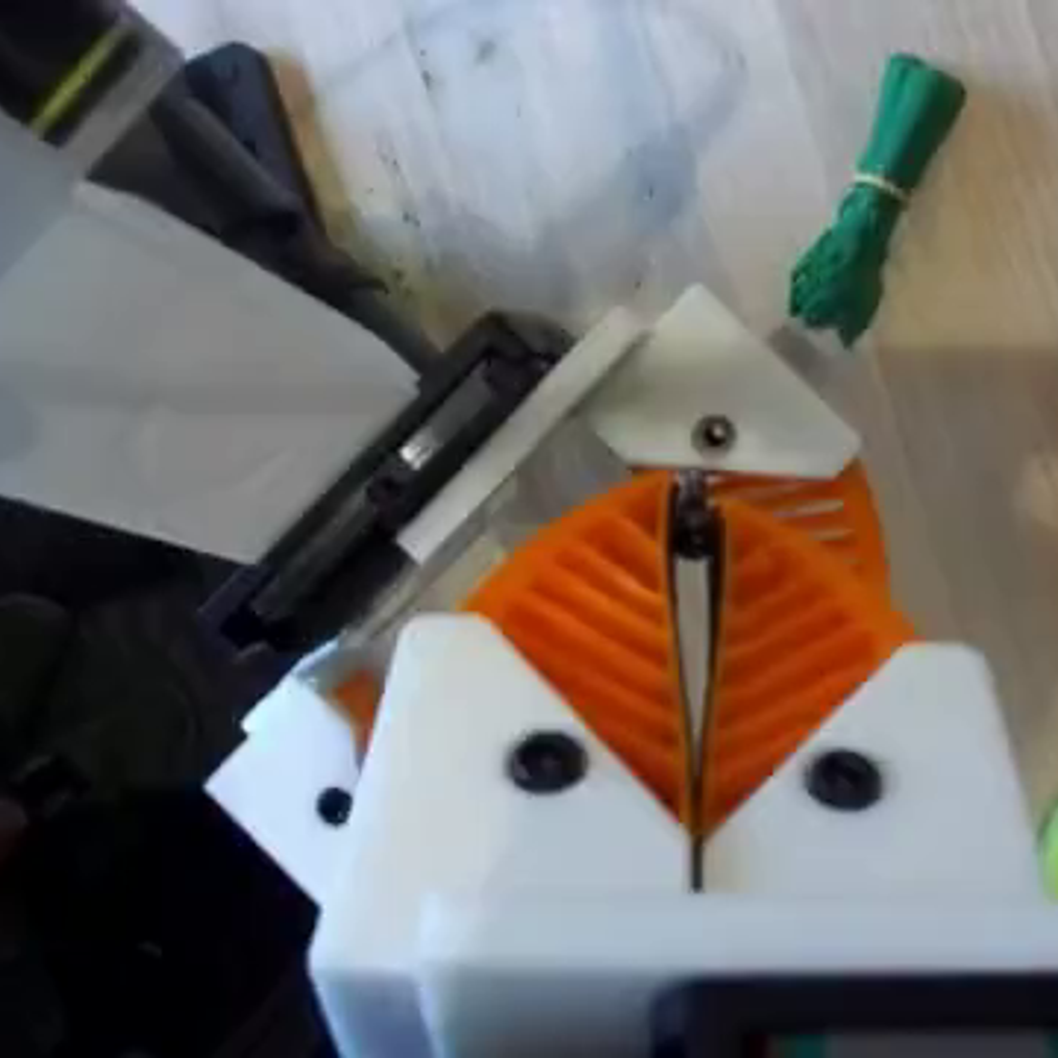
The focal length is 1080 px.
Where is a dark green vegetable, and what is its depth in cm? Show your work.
Pixel: (871, 192)
Edge pixels: (818, 330), (933, 66)
Size in pixels = √((933 - 818)² + (330 - 66)²) = 288 px
Physical size ≈ 9.6 cm
Depth = focal length · physical size / size in pixels = 1080 · 9.6 / 288 = 36.0 cm
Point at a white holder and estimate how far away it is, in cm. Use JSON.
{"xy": [700, 412], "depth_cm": 23.8}
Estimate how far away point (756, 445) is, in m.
0.24
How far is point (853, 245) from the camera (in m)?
0.38
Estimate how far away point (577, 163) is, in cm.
41.5
